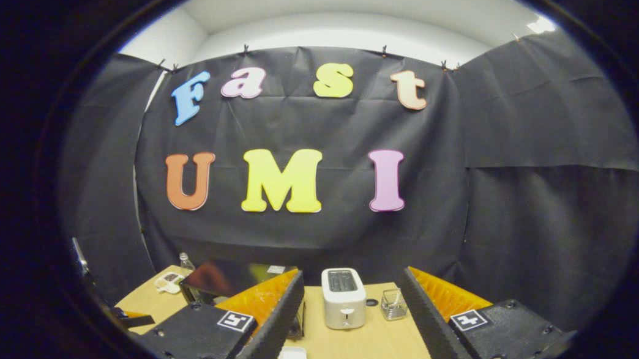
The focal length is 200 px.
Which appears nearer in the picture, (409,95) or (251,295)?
(251,295)

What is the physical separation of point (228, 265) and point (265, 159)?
0.51m

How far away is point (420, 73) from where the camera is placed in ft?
2.76

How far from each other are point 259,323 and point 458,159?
1.02 m

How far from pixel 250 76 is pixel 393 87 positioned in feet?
2.42

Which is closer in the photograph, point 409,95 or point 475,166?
point 475,166

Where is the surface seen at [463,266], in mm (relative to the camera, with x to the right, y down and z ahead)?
(685, 473, 671)

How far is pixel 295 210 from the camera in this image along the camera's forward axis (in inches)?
32.09

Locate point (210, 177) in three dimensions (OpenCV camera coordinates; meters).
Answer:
(-0.505, -0.021, 0.812)

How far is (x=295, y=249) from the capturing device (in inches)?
31.09

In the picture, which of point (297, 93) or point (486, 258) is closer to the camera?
point (486, 258)

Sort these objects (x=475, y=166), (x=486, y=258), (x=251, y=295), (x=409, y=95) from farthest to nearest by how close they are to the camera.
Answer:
(x=409, y=95), (x=475, y=166), (x=486, y=258), (x=251, y=295)

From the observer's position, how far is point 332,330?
42.4cm

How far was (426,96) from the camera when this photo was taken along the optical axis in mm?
834

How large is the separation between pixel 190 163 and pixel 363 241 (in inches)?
35.93

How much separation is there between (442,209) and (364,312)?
636 mm

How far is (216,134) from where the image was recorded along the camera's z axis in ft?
2.73

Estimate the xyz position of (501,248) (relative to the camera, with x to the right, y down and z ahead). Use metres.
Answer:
(0.722, 0.300, 0.480)

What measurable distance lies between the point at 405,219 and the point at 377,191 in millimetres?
198

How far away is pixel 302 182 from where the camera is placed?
0.83 meters

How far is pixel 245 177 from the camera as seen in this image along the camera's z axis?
0.82 metres

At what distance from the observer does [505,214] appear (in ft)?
1.64

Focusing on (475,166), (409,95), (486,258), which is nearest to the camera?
(486,258)
